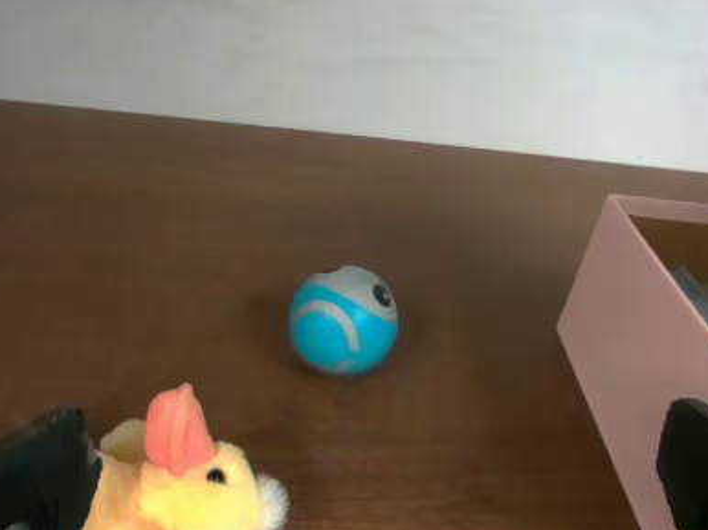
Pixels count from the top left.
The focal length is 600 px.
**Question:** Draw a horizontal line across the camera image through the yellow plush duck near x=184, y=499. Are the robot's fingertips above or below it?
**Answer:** above

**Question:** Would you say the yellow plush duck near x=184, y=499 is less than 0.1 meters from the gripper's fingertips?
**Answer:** no

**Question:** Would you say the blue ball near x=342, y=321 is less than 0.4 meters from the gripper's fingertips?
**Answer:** yes

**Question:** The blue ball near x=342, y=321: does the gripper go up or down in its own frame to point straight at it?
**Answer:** down

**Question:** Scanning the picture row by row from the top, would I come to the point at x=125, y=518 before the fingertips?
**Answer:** no

